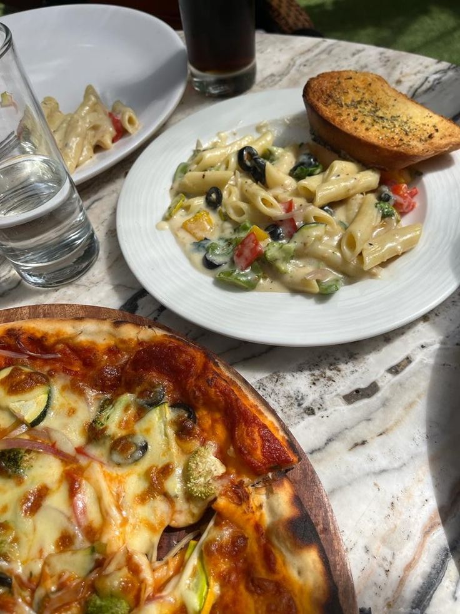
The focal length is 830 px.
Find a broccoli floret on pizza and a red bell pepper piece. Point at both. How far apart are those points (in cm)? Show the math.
Broccoli floret on pizza: at (203, 472), depth ≈ 51.8 cm
Red bell pepper piece: at (247, 251), depth ≈ 65.9 cm
Gap across the image ≈ 15.0 cm
Depth gap = 65.9 - 51.8 = 14.1 cm
Distance = √(gap across the image² + depth gap²) = √(15.0² + 14.1²) = 20.6 cm
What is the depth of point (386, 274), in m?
0.64
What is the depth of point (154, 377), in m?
0.56
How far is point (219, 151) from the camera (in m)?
0.75
